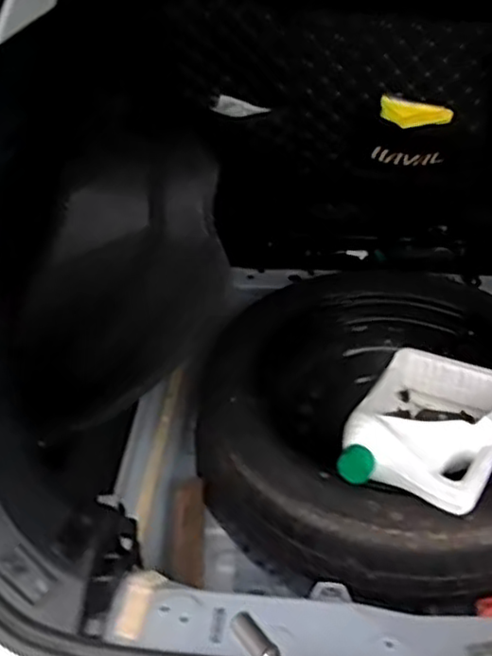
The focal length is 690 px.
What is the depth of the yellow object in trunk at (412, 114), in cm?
122.0
